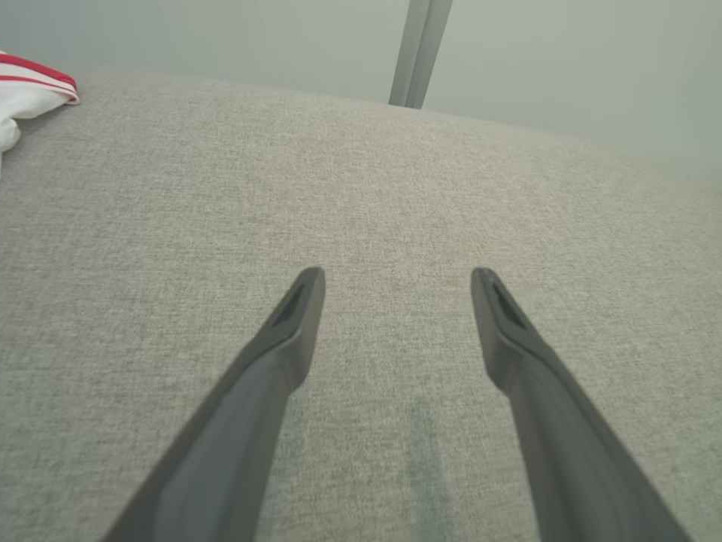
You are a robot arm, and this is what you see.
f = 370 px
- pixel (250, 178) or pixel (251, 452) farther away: Pixel (250, 178).
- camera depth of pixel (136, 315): 13.9 centimeters.
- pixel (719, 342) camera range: 18.1 centimeters.
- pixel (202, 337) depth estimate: 13.7 centimeters.
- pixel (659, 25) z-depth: 58.6 centimeters.
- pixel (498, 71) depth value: 62.8 centimeters.
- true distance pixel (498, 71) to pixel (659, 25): 30.7 centimeters.
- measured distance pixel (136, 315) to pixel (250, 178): 9.3 centimeters.
